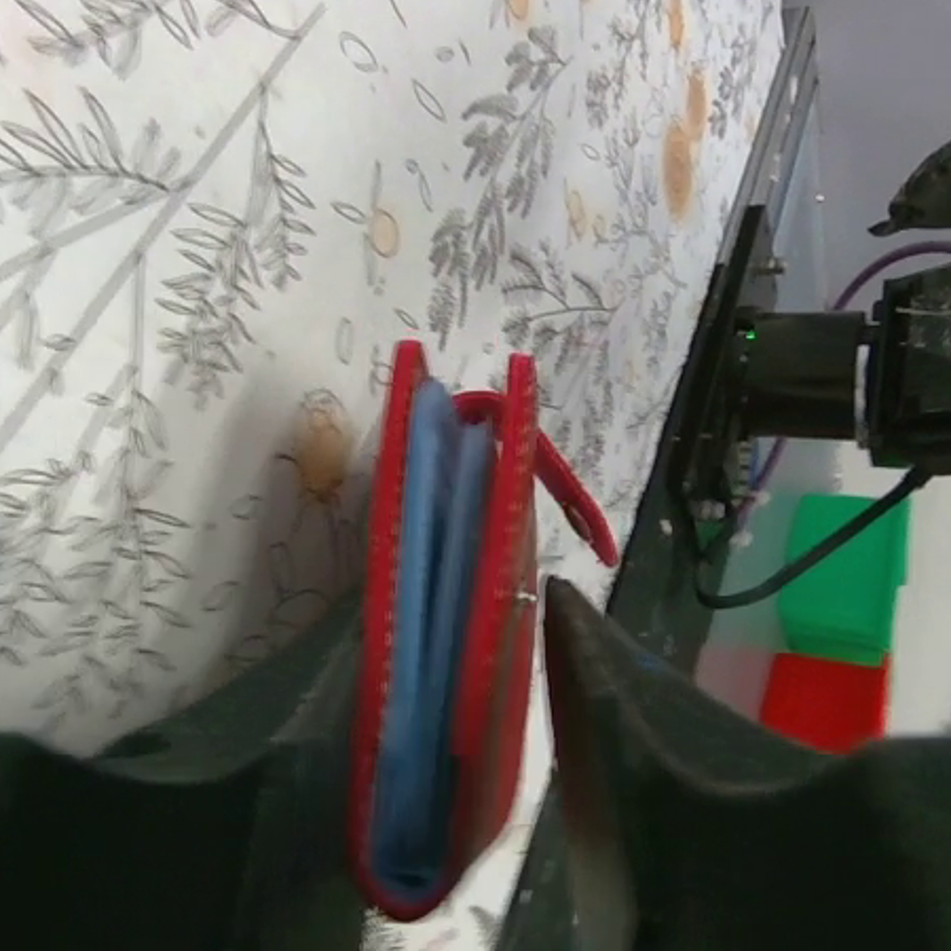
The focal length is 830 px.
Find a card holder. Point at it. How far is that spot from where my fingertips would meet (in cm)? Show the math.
Where the fingertips would meet: pixel (468, 592), depth ~ 14.9 cm
Card holder: pixel (449, 599), depth ~ 11.4 cm
Forward = object depth - fingertip depth = 11.4 - 14.9 = -3.5 cm
Right of the fingertips ~ -0.2 cm
Down from the fingertips ~ -0.3 cm
Straight-line distance = sqrt(forward**2 + right**2 + down**2) = sqrt((-3.5)**2 + (-0.2)**2 + (-0.3)**2) = 3.5 cm
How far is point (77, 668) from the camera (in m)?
0.115
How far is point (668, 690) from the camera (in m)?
0.091
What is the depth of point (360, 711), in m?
0.100
